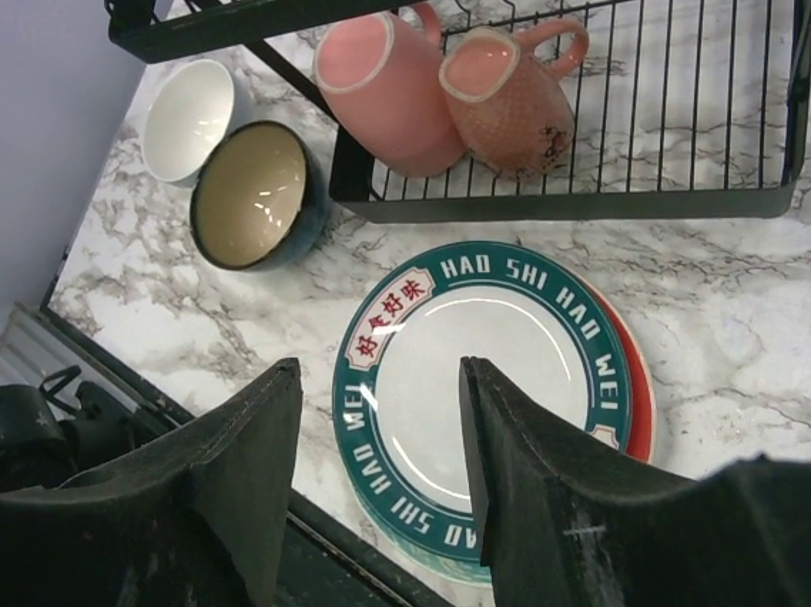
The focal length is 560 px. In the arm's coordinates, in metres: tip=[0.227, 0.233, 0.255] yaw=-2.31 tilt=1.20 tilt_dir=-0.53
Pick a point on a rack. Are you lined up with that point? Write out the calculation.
Rack: at (690, 89)
Going straight down, the gripper lands at: (578, 419)
Gap right in the image ≈ 0.094 m
Gap up in the image ≈ 0.204 m
Image right, in the arm's axes = (cos(yaw), sin(yaw)) = (cos(-2.31), sin(-2.31)) = (-0.674, -0.739)
Image up, in the arm's axes = (-sin(yaw), cos(yaw)) = (0.739, -0.674)
Move = gap right × image right + gap up × image up = 0.094 × (-0.674, -0.739) + 0.204 × (0.739, -0.674) = (0.087, -0.207) m
New position = tip + move = (0.227, 0.233) + (0.087, -0.207) = (0.314, 0.026) m
Length of the move = √(0.087² + (-0.207)²) = 0.225 m
Lined up (within 0.02 m)? 0.225 ≥ 0.02, so no
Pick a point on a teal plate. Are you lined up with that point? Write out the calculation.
Teal plate: at (493, 301)
Going straight down, the gripper lands at: (578, 419)
Gap right in the image ≈ -0.044 m
Gap up in the image ≈ 0.078 m
Image right, in the arm's axes = (cos(yaw), sin(yaw)) = (cos(-2.31), sin(-2.31)) = (-0.674, -0.739)
Image up, in the arm's axes = (-sin(yaw), cos(yaw)) = (0.739, -0.674)
Move = gap right × image right + gap up × image up = -0.044 × (-0.674, -0.739) + 0.078 × (0.739, -0.674) = (0.087, -0.020) m
New position = tip + move = (0.227, 0.233) + (0.087, -0.020) = (0.314, 0.213) m
Length of the move = √(0.087² + (-0.020)²) = 0.089 m
Lined up (within 0.02 m)? 0.089 ≥ 0.02, so no
